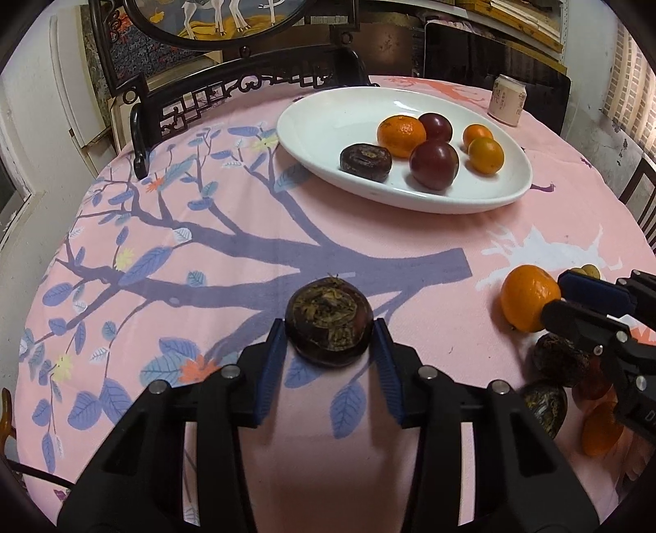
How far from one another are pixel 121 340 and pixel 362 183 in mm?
191

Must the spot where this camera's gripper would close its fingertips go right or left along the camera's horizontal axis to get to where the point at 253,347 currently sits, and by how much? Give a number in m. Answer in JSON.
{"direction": "left", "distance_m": 0.029}

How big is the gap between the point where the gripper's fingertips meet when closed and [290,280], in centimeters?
3.5

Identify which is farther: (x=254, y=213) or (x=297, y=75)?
(x=297, y=75)

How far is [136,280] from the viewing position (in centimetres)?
15.1

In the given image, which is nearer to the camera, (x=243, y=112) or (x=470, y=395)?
(x=470, y=395)

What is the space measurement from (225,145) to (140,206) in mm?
119

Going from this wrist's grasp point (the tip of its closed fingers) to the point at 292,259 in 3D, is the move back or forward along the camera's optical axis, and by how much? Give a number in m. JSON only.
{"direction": "forward", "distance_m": 0.025}

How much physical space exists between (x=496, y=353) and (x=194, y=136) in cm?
39.7

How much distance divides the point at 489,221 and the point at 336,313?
0.496 feet

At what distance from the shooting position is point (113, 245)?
0.580 feet

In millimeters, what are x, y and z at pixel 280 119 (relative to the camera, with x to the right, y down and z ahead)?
(-45, -134, 209)

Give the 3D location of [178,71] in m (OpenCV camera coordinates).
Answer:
(-0.638, -0.809, 0.704)

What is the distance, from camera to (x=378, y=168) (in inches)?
6.87

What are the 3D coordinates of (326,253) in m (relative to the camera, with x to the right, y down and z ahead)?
(-0.001, -0.004, 0.157)

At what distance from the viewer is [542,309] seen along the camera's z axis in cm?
9.3

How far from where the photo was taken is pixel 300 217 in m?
0.18

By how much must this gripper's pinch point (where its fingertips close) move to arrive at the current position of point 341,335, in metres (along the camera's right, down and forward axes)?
(0.006, -0.002, -0.026)

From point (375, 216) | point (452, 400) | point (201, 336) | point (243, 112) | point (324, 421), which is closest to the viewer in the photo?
point (452, 400)

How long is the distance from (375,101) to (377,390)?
32.6 cm

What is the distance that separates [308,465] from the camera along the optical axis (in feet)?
0.28

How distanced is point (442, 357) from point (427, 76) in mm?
1200

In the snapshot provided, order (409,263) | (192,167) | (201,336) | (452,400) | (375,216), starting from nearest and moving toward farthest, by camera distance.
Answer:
(452,400)
(201,336)
(409,263)
(375,216)
(192,167)

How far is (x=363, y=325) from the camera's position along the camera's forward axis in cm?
10.9

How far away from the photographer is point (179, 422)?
6.0 cm

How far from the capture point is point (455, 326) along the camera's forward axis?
125 millimetres
